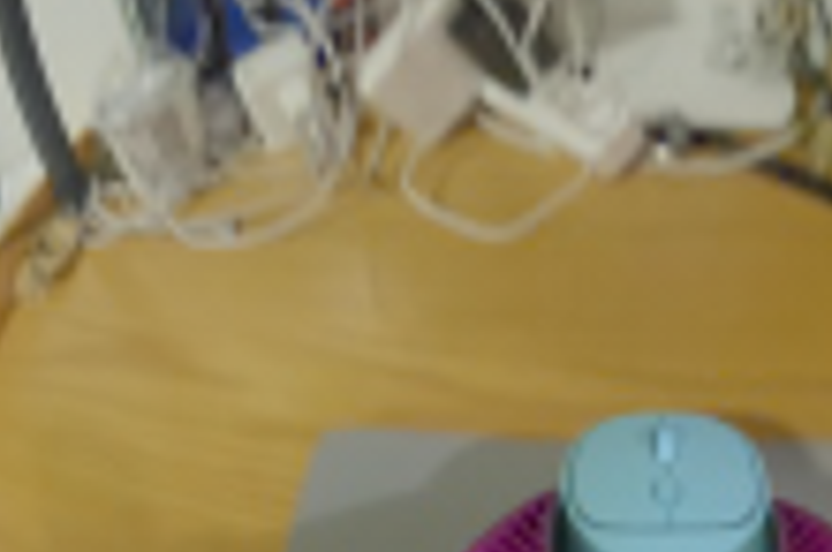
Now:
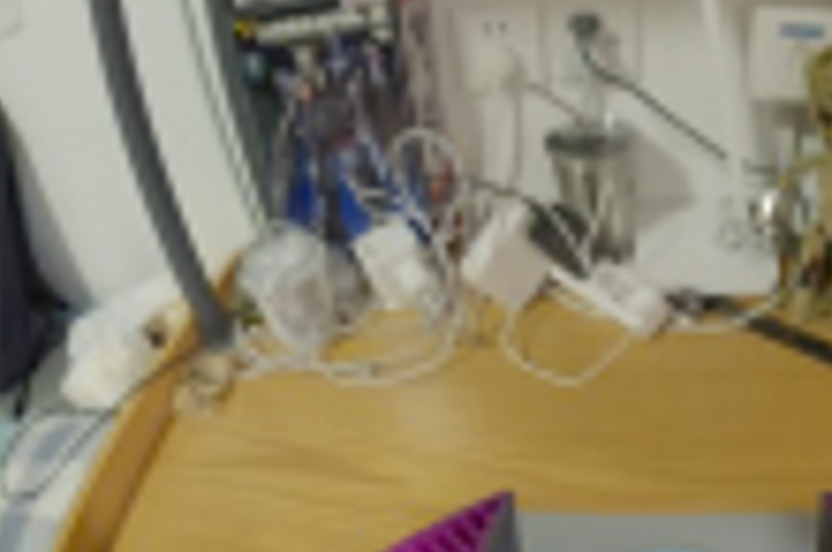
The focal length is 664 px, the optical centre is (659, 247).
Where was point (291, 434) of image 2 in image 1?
[126, 316]
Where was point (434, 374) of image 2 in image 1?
[311, 227]
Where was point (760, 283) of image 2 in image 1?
[770, 113]
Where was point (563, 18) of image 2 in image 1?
out of view
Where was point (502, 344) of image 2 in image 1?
[405, 183]
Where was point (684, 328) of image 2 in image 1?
[664, 167]
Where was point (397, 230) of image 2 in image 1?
[288, 47]
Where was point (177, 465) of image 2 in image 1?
[10, 362]
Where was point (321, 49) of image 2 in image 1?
out of view
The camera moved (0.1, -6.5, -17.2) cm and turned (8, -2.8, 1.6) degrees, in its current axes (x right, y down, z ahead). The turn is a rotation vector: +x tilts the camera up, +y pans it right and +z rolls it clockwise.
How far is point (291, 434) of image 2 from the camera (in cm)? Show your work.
Match in image 1: (126, 316)
Lens distortion: too large to triangulate
Estimated depth ≈ 48.3 cm
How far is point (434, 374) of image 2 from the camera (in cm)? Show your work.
Match in image 1: (311, 227)
Lens distortion: too large to triangulate
Estimated depth ≈ 54.7 cm
